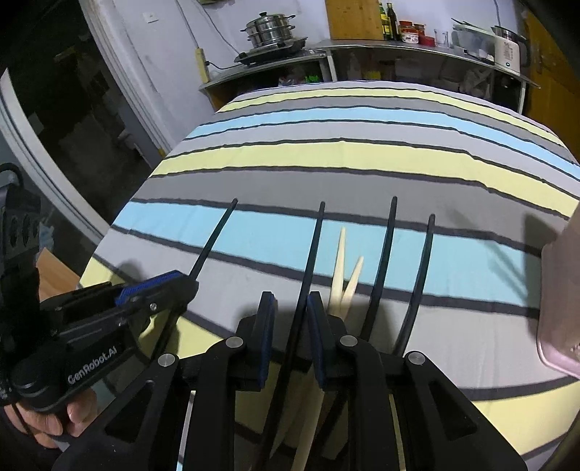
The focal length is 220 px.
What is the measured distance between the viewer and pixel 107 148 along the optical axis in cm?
210.3

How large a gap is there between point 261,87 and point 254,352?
54.81 inches

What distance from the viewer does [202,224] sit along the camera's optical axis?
0.197 m

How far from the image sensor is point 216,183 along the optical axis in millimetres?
229

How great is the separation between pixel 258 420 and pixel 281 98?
1.462 ft

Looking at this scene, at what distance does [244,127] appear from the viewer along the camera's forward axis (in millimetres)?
303

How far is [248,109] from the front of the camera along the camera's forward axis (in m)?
0.354

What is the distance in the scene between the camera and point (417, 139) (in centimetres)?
18.8

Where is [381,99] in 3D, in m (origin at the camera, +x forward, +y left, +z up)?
(0.262, -0.141, 0.214)

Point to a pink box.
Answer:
(558, 308)

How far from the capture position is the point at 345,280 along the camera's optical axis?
0.427 feet

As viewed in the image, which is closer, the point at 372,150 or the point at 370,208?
the point at 370,208

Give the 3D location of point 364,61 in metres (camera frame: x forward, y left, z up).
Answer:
(0.897, -0.435, 1.034)

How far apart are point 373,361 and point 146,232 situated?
0.827ft

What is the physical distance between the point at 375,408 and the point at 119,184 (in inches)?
126.81

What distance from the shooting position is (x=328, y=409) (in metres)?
0.090

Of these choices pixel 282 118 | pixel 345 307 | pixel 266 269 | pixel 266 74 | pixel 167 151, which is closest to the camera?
pixel 345 307

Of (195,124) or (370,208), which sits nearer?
(370,208)
